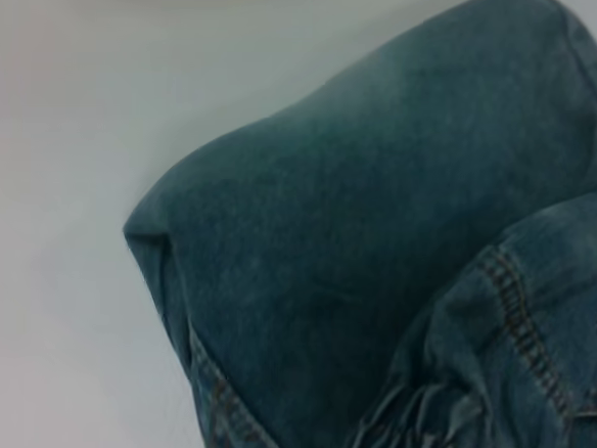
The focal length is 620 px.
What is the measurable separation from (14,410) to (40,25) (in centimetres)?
15.5

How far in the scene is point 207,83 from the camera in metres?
0.272

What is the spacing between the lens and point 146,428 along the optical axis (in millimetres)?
237

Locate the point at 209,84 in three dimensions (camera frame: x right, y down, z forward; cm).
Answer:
(-3.9, -6.1, 27.2)

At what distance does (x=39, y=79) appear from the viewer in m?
0.261

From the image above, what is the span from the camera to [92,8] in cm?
26.8

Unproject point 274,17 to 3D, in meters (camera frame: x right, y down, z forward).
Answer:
(-0.011, -0.094, 0.285)

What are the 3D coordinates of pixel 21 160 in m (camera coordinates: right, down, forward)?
(-0.111, -0.026, 0.251)

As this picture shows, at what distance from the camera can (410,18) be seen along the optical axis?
301 mm

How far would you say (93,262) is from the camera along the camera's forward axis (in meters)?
0.248

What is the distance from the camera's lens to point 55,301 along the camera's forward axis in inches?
9.50

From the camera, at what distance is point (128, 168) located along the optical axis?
10.15 inches

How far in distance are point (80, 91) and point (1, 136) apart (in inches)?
1.42

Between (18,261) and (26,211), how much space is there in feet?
0.066

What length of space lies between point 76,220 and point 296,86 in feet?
0.366

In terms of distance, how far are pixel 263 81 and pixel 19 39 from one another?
0.102 meters

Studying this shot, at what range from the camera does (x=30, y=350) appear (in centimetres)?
23.5
